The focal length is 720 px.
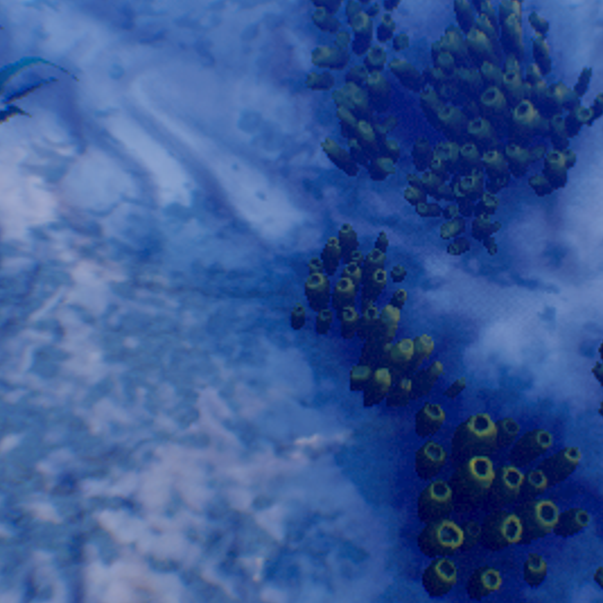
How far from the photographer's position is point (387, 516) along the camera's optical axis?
4840 mm

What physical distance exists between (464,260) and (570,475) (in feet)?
6.40

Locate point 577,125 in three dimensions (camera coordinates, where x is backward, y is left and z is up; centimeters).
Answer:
(-543, -221, 142)

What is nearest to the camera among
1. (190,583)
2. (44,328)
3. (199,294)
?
(190,583)

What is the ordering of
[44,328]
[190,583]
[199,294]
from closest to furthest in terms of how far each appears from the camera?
[190,583] < [44,328] < [199,294]

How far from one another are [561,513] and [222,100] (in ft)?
14.8

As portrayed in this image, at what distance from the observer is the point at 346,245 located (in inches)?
224

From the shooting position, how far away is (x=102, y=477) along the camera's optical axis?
4.71 metres

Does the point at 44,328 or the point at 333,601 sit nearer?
the point at 333,601

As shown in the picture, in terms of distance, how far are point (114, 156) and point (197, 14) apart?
5.63ft

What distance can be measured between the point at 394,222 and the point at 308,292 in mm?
1215

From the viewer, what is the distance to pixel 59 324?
17.7ft

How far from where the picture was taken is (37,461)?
472 centimetres

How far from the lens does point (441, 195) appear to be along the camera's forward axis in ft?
19.4

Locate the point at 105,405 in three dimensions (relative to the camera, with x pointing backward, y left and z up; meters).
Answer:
(-5.04, 1.20, -0.65)

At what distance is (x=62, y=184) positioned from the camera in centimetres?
610

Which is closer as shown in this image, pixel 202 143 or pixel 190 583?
pixel 190 583

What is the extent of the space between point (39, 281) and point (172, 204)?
1.19 meters

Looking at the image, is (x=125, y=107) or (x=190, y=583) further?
(x=125, y=107)

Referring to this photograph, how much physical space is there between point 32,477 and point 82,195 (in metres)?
2.34

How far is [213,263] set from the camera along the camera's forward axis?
233 inches

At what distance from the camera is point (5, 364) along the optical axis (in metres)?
5.13

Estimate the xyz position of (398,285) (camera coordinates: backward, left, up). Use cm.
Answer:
(-583, -81, 13)
